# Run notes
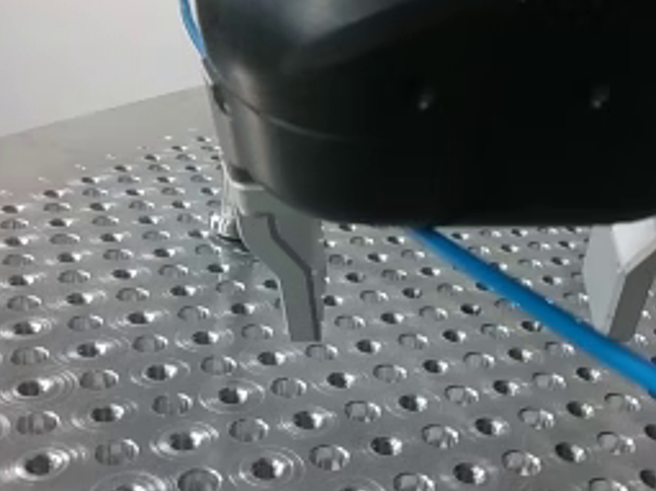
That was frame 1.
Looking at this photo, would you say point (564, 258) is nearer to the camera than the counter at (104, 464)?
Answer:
No.
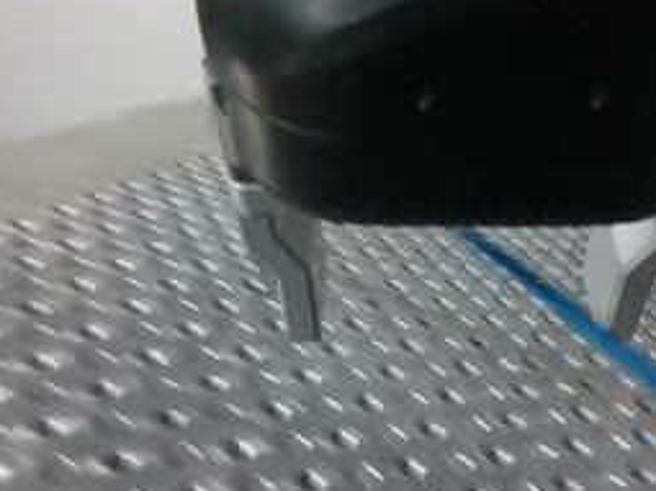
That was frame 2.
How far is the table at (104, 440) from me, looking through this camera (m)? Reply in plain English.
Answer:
Depth: 0.193 meters.
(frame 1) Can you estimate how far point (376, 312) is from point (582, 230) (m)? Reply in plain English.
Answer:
Close to 0.128 meters.
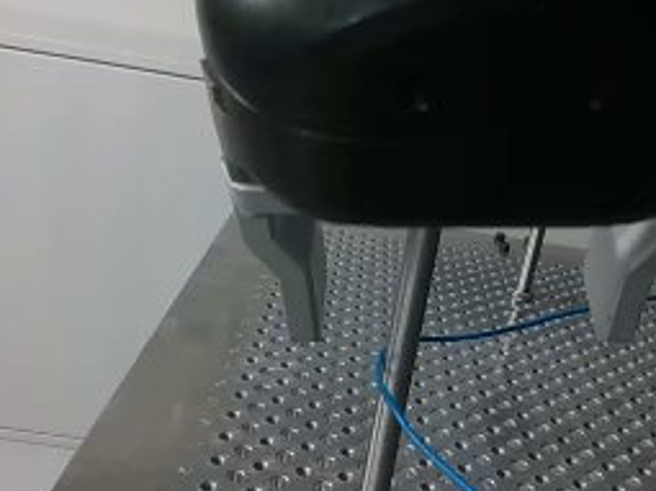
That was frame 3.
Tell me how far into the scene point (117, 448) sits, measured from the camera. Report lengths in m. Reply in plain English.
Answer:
0.368 meters.
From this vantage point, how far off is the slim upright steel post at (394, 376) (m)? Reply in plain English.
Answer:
Maybe 0.286 meters.
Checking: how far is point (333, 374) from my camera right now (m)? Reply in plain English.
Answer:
Somewhere near 0.459 meters.
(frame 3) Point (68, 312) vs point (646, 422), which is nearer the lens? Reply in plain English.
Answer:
The closer one is point (646, 422).
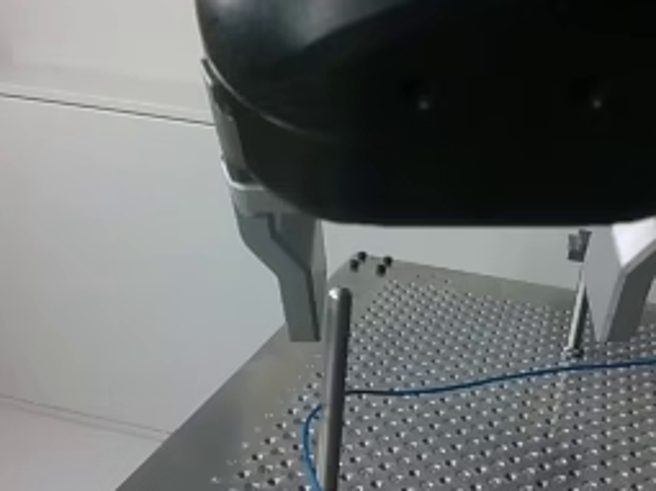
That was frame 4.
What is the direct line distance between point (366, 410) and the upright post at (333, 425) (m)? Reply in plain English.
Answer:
About 0.182 meters apart.
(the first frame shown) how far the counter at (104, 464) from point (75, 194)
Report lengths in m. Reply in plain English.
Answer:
Somewhere around 0.157 meters.
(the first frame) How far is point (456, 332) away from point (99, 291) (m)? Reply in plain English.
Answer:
Close to 0.105 meters.
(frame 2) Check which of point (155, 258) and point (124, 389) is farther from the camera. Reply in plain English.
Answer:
Point (155, 258), it's more distant.
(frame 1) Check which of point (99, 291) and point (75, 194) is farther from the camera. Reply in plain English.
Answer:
I'd go with point (75, 194).
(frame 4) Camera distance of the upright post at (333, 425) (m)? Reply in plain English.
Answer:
0.388 meters or so.
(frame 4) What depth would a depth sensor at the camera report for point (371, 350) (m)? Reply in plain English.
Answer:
Approximately 0.657 meters.
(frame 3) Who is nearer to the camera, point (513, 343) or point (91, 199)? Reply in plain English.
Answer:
Point (513, 343), it seems.
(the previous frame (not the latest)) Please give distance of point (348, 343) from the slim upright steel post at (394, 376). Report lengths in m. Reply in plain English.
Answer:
Close to 0.213 meters.
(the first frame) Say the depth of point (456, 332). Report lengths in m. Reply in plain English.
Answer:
Around 0.231 meters.
